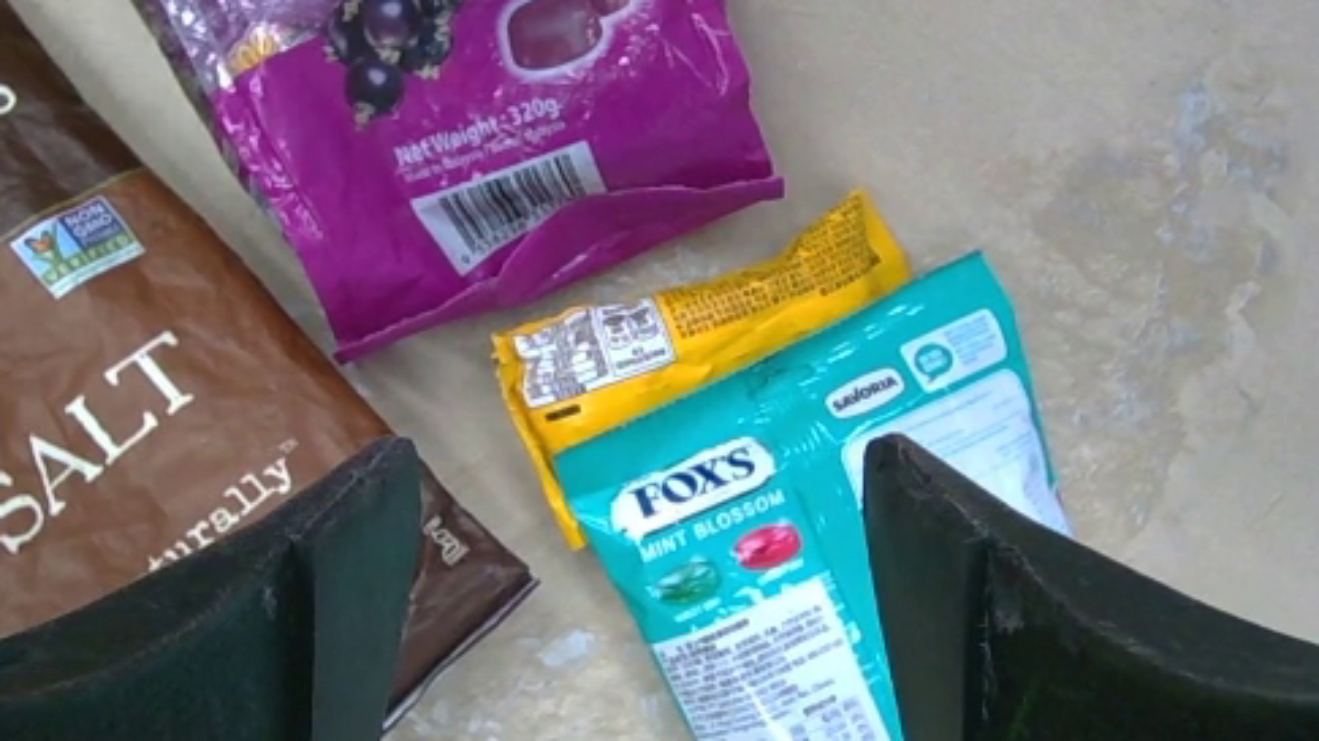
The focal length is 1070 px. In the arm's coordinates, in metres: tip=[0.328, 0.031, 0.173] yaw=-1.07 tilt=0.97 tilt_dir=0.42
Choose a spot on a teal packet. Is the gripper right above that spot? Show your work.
Teal packet: pixel (717, 506)
Going straight down, the gripper lands at: (582, 440)
Offset right in the picture ≈ 0.036 m
Offset up in the picture ≈ -0.017 m
Picture right, in the arm's axes = (cos(yaw), sin(yaw)) = (cos(-1.07), sin(-1.07)) = (0.480, -0.877)
Picture up, in the arm's axes = (-sin(yaw), cos(yaw)) = (0.877, 0.480)
Move = offset right × picture right + offset up × picture up = 0.036 × (0.480, -0.877) + (-0.017) × (0.877, 0.480) = (0.002, -0.040) m
Goal = tip + move = (0.328, 0.031) + (0.002, -0.040) = (0.330, -0.009) m
Distance to move = √(0.002² + (-0.040)²) = 0.040 m
Lined up (within 0.02 m)? 0.040 ≥ 0.02, so no
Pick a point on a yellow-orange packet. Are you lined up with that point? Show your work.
Yellow-orange packet: pixel (584, 370)
Going straight down, the gripper lands at: (582, 440)
Offset right in the picture ≈ 0.001 m
Offset up in the picture ≈ 0.019 m
Picture right, in the arm's axes = (cos(yaw), sin(yaw)) = (cos(-1.07), sin(-1.07)) = (0.480, -0.877)
Picture up, in the arm's axes = (-sin(yaw), cos(yaw)) = (0.877, 0.480)
Move = offset right × picture right + offset up × picture up = 0.001 × (0.480, -0.877) + 0.019 × (0.877, 0.480) = (0.017, 0.008) m
Goal = tip + move = (0.328, 0.031) + (0.017, 0.008) = (0.345, 0.039) m
Distance to move = √(0.017² + 0.008²) = 0.019 m
Lined up (within 0.02 m)? 0.019 < 0.02, so yes
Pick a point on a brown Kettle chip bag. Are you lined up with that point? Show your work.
Brown Kettle chip bag: pixel (36, 389)
Going straight down, the gripper lands at: (582, 440)
Offset right in the picture ≈ -0.129 m
Offset up in the picture ≈ 0.012 m
Picture right, in the arm's axes = (cos(yaw), sin(yaw)) = (cos(-1.07), sin(-1.07)) = (0.480, -0.877)
Picture up, in the arm's axes = (-sin(yaw), cos(yaw)) = (0.877, 0.480)
Move = offset right × picture right + offset up × picture up = -0.129 × (0.480, -0.877) + 0.012 × (0.877, 0.480) = (-0.051, 0.119) m
Goal = tip + move = (0.328, 0.031) + (-0.051, 0.119) = (0.277, 0.150) m
Distance to move = √((-0.051)² + 0.119²) = 0.129 m
Lined up (within 0.02 m)? 0.129 ≥ 0.02, so no
